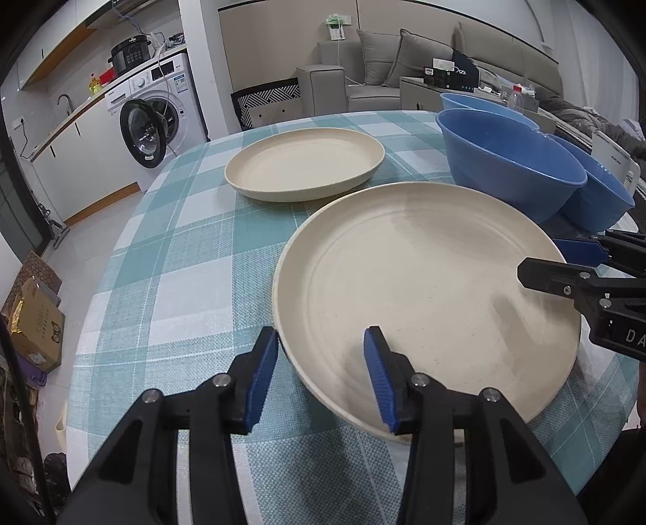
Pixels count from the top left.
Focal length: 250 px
Q: Find the depth of the spot at 299,271. Measure in m.
A: The spot at 299,271 sits about 0.161 m away.
Q: the camera and the spot at 497,370 less than 0.2 m apart?
A: yes
Q: Is the separation between the spot at 231,392 and the camera under 0.05 m?
A: no
Q: How far back from the lens is the spot at 364,465 (m)?
A: Roughly 0.096 m.
Q: Is it the spot at 213,129 or the spot at 491,173 that's closer to the camera?
A: That would be the spot at 491,173.
